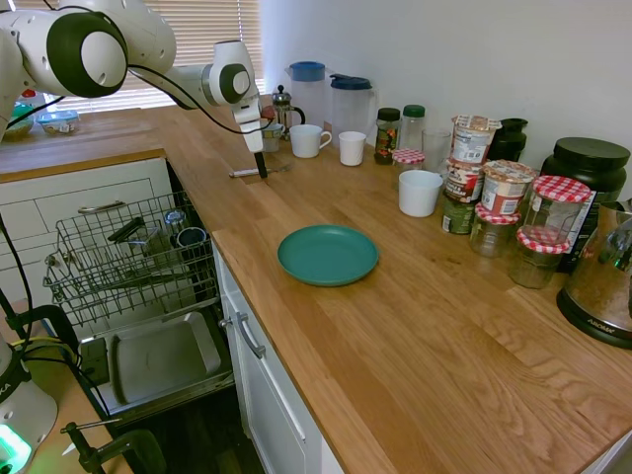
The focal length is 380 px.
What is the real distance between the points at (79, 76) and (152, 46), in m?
0.184
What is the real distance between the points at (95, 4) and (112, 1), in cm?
2.4
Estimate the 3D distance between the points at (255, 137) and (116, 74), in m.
0.455
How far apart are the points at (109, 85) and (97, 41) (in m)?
0.054
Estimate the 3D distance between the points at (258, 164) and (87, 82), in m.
0.566
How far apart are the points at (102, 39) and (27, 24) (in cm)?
9.3
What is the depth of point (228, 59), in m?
0.869
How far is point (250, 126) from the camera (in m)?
0.947
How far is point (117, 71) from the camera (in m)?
0.519
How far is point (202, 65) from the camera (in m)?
0.869
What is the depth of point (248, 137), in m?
0.955
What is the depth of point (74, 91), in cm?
51.1
